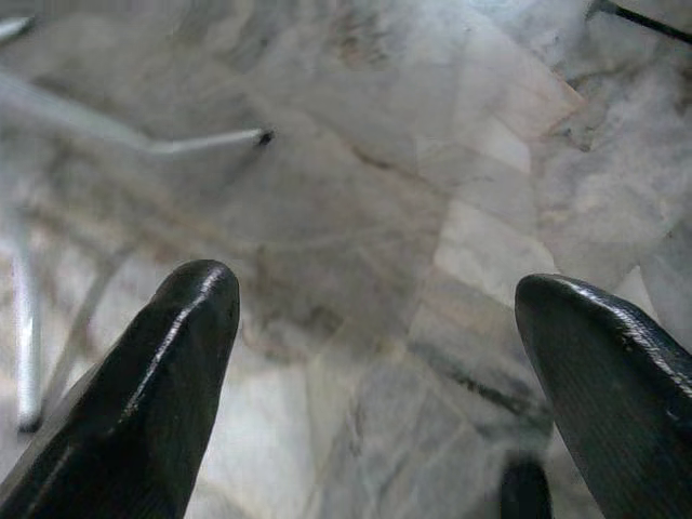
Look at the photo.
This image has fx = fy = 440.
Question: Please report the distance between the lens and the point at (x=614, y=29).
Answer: 1.023 metres

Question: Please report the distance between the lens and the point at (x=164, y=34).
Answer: 0.881 metres

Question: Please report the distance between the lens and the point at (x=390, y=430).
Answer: 0.658 metres

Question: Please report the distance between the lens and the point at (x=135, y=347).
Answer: 0.065 metres

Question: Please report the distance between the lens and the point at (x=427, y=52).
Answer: 0.937 metres

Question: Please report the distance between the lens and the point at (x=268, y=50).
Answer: 0.895 metres

